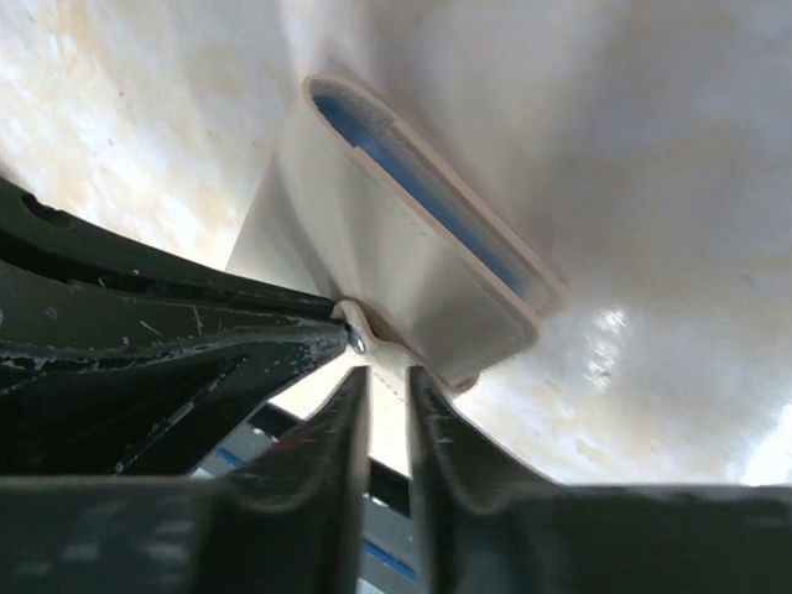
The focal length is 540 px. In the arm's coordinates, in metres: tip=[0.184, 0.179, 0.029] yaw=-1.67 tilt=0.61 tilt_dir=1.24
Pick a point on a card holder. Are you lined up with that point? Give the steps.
Card holder: pixel (371, 232)
Where the gripper would land if it went straight down: (396, 366)
Gap right in the image ≈ -0.008 m
Gap up in the image ≈ 0.042 m
Image right, in the arm's axes = (cos(yaw), sin(yaw)) = (cos(-1.67), sin(-1.67)) = (-0.099, -0.995)
Image up, in the arm's axes = (-sin(yaw), cos(yaw)) = (0.995, -0.099)
Move = gap right * image right + gap up * image up = -0.008 * (-0.099, -0.995) + 0.042 * (0.995, -0.099) = (0.043, 0.004) m
Target = tip + move = (0.184, 0.179) + (0.043, 0.004) = (0.227, 0.183) m
Distance to move = sqrt(0.043^2 + 0.004^2) = 0.043 m
Lined up (within 0.02 m)? 0.043 >= 0.02, so no
